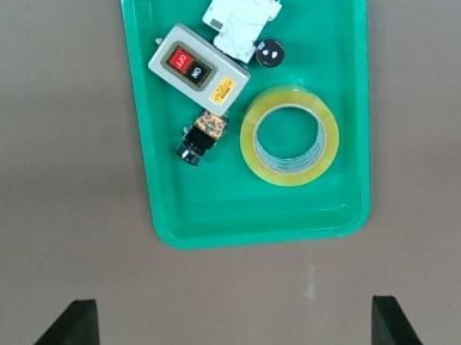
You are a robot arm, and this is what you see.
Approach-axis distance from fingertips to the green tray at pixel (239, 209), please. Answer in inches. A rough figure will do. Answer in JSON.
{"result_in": 16}
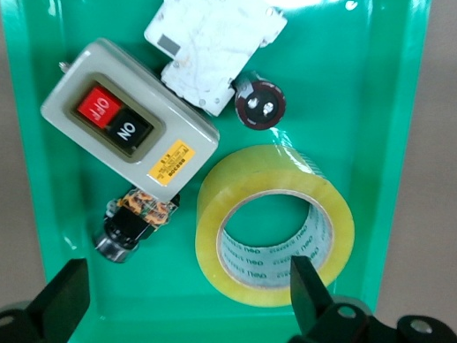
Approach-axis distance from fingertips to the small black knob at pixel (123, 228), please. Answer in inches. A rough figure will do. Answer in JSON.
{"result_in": 3}
